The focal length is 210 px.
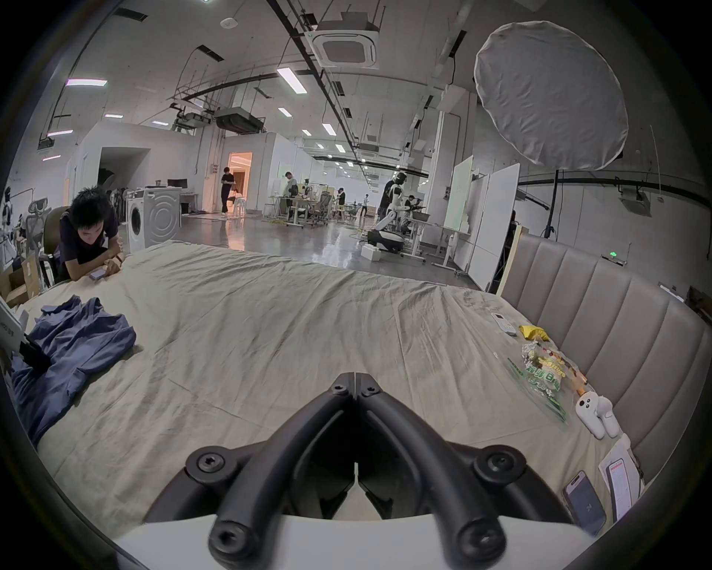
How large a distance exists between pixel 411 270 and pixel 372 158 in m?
5.626

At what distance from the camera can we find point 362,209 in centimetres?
656.3

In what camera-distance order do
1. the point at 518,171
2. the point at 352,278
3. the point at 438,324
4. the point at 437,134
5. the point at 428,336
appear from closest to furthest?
the point at 428,336, the point at 438,324, the point at 352,278, the point at 518,171, the point at 437,134

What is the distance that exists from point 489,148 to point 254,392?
7.895 m

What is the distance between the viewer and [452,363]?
42.1 centimetres

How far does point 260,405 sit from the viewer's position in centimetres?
25.7

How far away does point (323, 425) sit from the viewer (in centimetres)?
6.8

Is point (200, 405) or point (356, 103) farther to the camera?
point (356, 103)

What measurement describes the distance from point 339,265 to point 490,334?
2.305 meters

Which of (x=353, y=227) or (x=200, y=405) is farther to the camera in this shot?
(x=353, y=227)

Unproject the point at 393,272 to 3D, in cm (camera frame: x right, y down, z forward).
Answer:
(49.6, -17.7, 279.2)

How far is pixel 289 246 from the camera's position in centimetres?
334.4

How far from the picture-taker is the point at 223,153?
5511 mm

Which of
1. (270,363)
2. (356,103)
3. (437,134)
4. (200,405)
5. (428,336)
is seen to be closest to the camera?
(200,405)

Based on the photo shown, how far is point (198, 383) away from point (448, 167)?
6335 mm

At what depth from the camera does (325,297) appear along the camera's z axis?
0.634m

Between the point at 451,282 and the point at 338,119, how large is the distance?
617.7 cm

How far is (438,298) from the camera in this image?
0.778 m

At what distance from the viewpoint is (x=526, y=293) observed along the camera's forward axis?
728mm

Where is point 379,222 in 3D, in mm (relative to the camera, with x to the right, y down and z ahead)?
(442, -1207, 3940)

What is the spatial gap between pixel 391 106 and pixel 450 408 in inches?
309.28

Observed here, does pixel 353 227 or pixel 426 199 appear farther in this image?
pixel 353 227

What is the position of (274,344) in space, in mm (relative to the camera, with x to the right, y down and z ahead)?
(-164, 118, 393)
